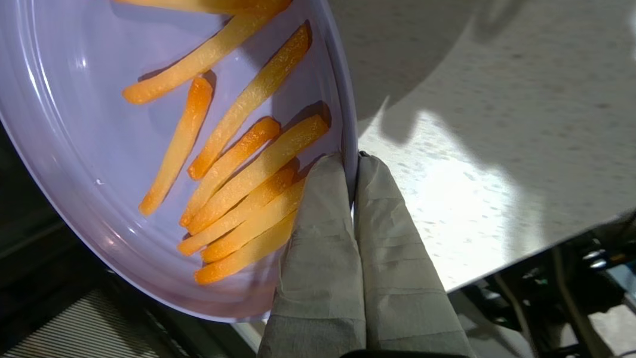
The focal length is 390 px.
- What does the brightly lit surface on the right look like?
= It is a pale, speckled surface with a bright patch of light and some shadows on it.
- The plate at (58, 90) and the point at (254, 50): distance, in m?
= 0.110
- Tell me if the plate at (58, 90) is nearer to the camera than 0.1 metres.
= no
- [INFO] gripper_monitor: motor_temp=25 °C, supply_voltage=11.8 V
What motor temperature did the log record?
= The log recorded a motor temperature of 25 °C.
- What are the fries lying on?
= The fries are lying on a light purple plate.
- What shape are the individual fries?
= Long, thin sticks
